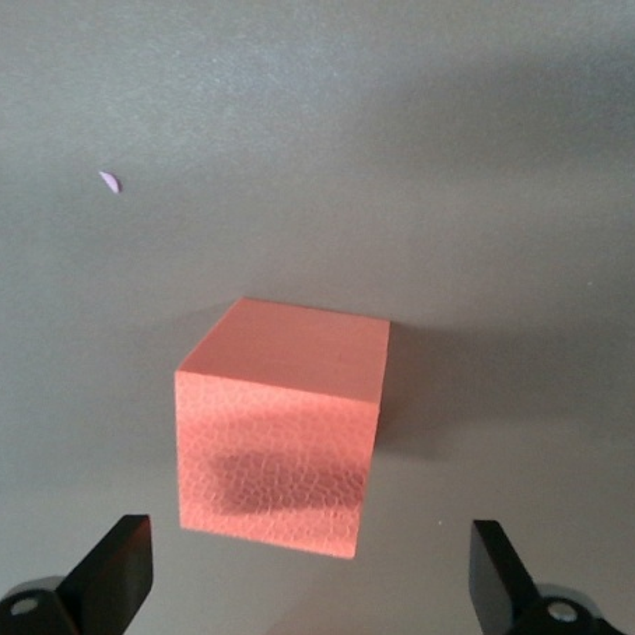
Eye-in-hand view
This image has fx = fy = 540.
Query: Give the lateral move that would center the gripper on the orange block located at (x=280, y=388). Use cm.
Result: left: 0.7
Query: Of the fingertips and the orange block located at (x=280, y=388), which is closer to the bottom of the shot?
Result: the fingertips
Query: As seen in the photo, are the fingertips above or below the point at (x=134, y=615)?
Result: above
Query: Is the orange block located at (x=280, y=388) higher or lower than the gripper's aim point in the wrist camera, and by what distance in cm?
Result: up: 5.1
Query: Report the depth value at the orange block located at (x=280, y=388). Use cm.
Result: 14.5
